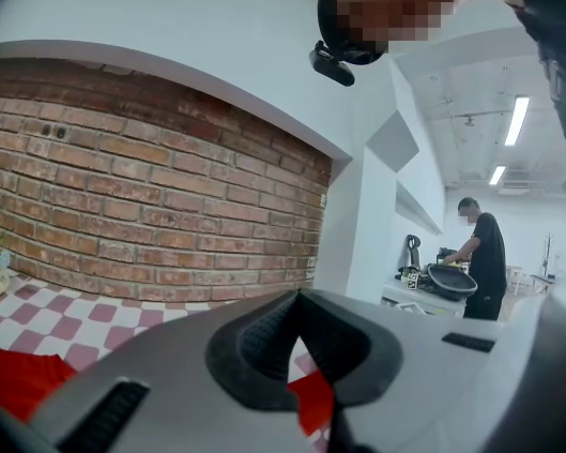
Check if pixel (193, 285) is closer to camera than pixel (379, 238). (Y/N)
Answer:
Y
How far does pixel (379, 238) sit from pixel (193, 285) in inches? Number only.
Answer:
33.1
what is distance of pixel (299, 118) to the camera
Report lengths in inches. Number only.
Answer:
18.8
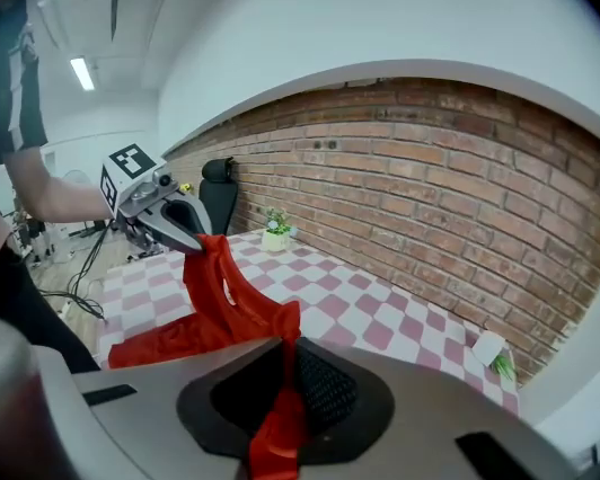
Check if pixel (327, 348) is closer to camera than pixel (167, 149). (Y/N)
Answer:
Y
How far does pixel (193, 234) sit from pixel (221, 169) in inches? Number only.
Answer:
38.1
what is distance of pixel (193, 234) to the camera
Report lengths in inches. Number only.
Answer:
8.1
